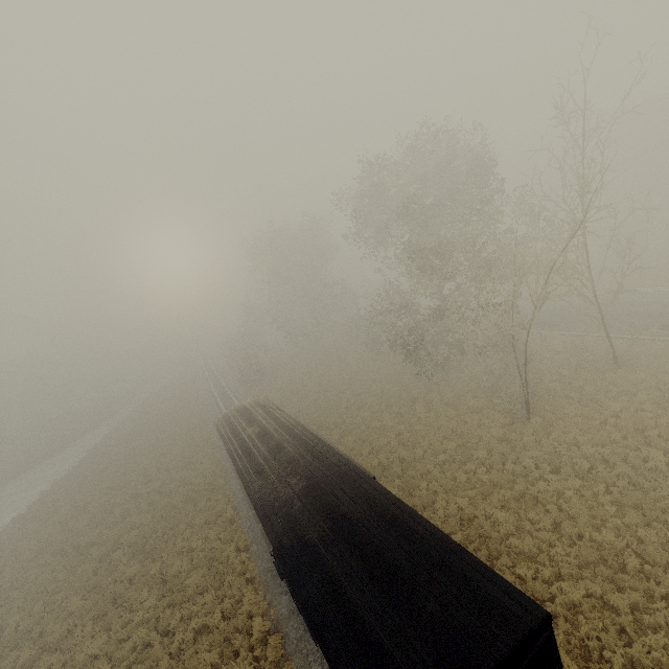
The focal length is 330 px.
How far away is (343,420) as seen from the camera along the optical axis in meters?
26.4

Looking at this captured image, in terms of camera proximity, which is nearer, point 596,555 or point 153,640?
point 596,555

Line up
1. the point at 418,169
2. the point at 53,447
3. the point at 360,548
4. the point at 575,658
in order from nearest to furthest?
the point at 360,548
the point at 575,658
the point at 418,169
the point at 53,447

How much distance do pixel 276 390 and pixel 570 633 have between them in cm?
3294

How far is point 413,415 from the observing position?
23438mm

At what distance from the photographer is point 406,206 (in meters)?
21.1

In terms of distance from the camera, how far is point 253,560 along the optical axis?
625 inches

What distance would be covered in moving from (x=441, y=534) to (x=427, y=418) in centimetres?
1502

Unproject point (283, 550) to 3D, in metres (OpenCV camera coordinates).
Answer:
(-1.35, 5.76, 8.92)

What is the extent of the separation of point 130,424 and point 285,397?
27.3 meters

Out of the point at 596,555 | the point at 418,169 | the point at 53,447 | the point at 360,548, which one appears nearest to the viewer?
the point at 360,548

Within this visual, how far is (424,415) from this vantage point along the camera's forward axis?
22484 millimetres

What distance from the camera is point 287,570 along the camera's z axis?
8344mm

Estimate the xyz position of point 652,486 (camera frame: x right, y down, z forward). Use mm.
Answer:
(12132, 5797, 12750)

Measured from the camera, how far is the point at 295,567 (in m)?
8.31

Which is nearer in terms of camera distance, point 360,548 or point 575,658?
point 360,548

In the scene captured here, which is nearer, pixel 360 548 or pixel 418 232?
pixel 360 548

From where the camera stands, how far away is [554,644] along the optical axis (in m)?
5.80

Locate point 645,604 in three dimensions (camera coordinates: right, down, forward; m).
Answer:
(8.94, 7.77, 9.62)

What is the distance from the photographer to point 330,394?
32.3m

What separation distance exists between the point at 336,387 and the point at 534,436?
1963cm

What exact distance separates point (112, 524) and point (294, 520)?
21835mm
